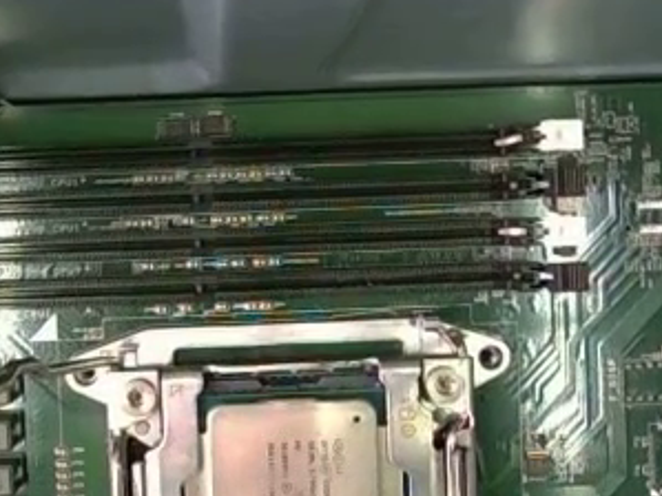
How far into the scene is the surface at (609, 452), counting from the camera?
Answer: 0.214m
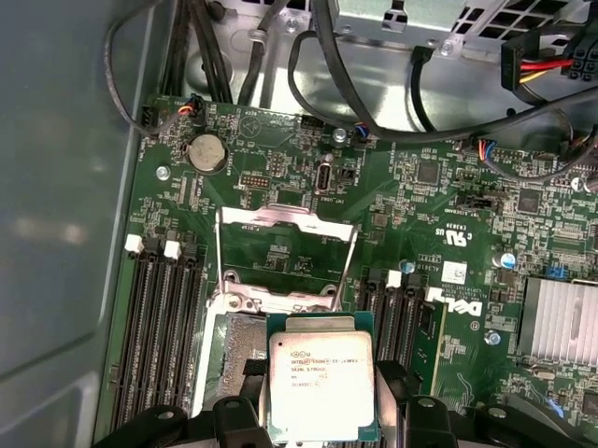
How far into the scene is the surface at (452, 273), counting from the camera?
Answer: 0.204m
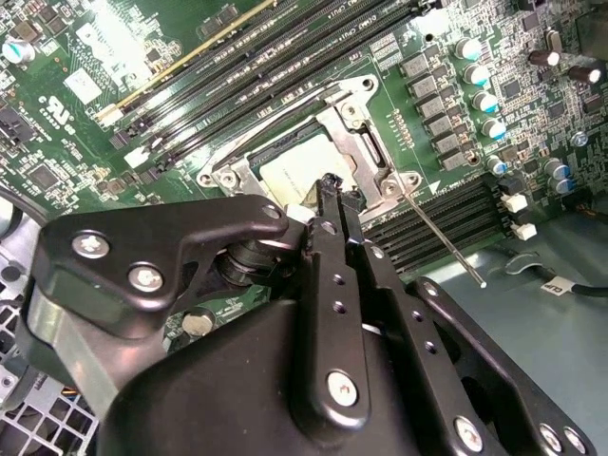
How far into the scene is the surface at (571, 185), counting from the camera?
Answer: 0.193m
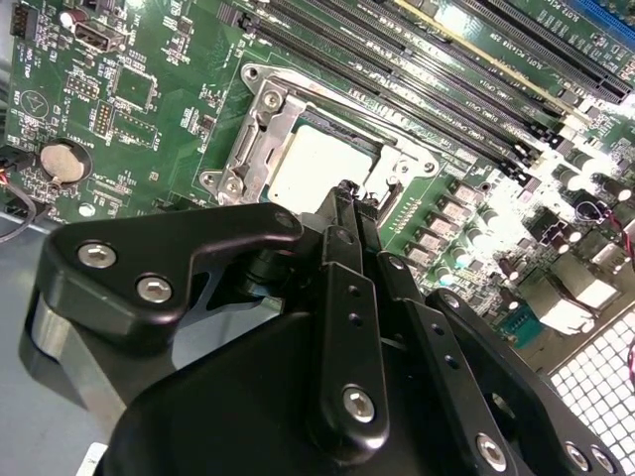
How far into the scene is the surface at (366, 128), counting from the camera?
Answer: 0.180m
